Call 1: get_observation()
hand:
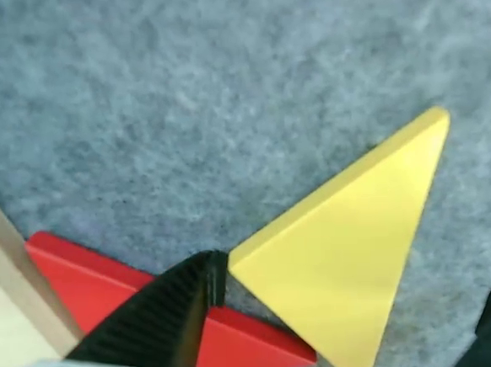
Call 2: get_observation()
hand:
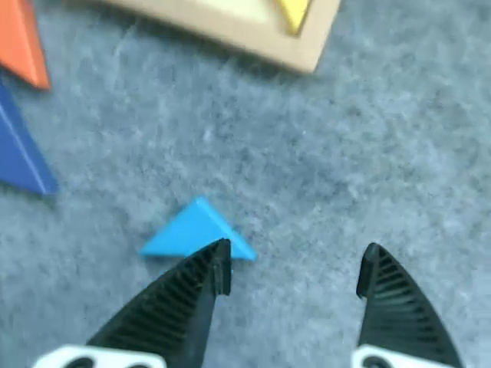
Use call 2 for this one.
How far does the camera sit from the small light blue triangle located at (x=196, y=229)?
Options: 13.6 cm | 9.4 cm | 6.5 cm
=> 13.6 cm
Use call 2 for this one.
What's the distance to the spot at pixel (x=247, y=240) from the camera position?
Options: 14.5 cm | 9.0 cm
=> 14.5 cm
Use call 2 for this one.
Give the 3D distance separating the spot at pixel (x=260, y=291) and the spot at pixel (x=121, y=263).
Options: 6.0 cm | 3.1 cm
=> 6.0 cm
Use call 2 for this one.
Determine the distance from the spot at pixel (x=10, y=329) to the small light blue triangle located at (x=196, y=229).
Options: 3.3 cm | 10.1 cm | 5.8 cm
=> 10.1 cm
